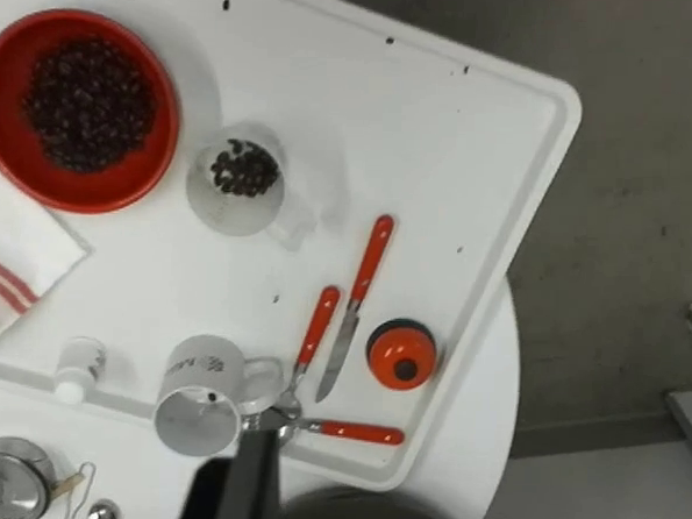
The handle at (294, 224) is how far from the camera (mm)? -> about 794 mm
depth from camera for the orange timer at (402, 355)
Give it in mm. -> about 821 mm
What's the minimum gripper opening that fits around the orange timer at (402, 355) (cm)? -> about 7.0 cm
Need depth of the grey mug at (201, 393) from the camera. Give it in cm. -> about 80.8 cm
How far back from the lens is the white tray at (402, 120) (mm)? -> about 750 mm
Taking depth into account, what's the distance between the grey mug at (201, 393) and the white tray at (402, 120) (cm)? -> about 31.1 cm
